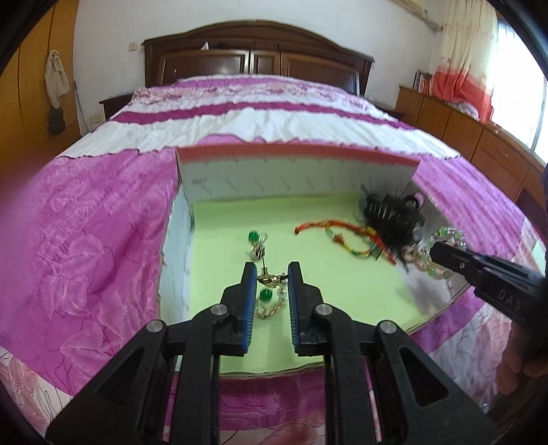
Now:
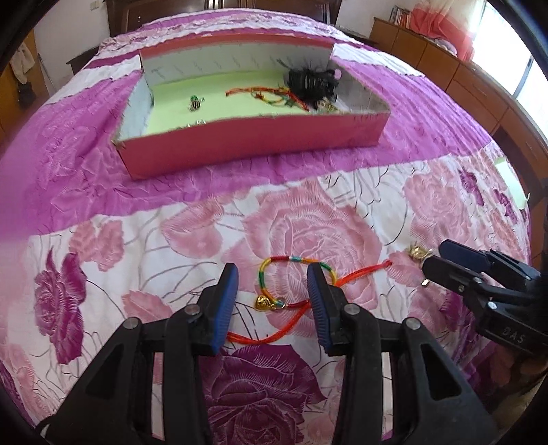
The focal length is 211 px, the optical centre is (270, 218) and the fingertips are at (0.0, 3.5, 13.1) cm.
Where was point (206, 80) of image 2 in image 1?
[269, 205]
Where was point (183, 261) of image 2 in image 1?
out of view
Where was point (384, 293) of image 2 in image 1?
out of view
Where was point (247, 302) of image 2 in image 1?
out of view
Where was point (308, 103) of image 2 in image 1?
[393, 250]
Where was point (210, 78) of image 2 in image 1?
[274, 201]
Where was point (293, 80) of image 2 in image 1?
[373, 211]
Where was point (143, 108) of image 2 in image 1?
[181, 241]
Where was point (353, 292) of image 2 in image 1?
out of view
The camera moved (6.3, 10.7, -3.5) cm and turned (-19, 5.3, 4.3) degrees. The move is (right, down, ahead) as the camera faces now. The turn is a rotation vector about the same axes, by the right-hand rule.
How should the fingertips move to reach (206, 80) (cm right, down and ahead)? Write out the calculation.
Same point in image 1: (269, 205)
Lens distortion: too large to triangulate
Depth by eye ≈ 23.6 cm
Right of the camera ≈ -8.8 cm
Down from the camera ≈ -19.0 cm
From the fingertips = (right, down, depth) - fingertips = (-8.8, -19.0, 23.6) - (0.0, 3.5, 13.1) = (-8.8, -22.5, 10.5) cm
If I closed now, would that point be between the fingertips? no
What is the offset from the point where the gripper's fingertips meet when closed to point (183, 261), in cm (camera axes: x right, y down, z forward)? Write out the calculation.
Same point in image 1: out of view, so can't triangulate
Depth by eye ≈ 13.1 cm
Right of the camera ≈ -5.9 cm
Down from the camera ≈ 2.9 cm
From the fingertips = (right, down, depth) - fingertips = (-5.9, 2.9, 13.1) - (0.0, 3.5, 13.1) = (-5.9, -0.6, 0.0) cm
If I closed now, would that point be between the fingertips? no
